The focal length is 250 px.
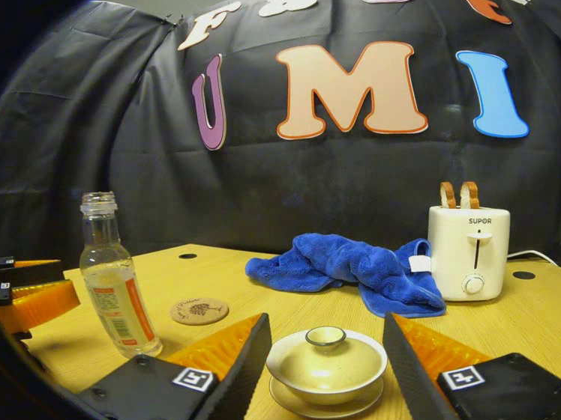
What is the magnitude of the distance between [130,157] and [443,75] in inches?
46.94

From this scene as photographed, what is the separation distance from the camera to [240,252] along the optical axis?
0.724m

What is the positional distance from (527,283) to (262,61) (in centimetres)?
96.6

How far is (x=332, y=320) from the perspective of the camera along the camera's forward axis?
29.8 centimetres

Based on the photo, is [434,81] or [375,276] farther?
[434,81]

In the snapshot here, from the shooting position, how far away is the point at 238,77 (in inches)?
26.27

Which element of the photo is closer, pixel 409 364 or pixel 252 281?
pixel 409 364

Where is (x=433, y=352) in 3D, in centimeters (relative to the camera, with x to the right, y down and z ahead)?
(6.7, 7.7, 7.6)

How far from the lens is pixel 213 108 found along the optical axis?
679 mm

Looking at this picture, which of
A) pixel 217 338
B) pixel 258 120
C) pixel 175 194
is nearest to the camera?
pixel 217 338

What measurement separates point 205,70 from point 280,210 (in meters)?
0.659

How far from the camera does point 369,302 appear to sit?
1.098 ft

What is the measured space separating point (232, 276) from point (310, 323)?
0.856 ft

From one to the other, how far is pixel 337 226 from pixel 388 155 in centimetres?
24.1

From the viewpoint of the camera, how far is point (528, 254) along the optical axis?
362 millimetres

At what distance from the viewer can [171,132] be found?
806 millimetres

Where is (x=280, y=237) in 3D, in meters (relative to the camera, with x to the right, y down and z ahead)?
(0.000, 0.089, 0.676)

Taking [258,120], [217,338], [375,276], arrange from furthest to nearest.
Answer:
[258,120]
[375,276]
[217,338]

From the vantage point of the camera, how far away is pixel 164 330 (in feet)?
0.874

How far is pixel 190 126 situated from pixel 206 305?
0.673m

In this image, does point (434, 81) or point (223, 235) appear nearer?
point (434, 81)

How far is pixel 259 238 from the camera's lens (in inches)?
27.73

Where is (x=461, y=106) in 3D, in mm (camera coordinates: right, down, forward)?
(429, -302, 419)
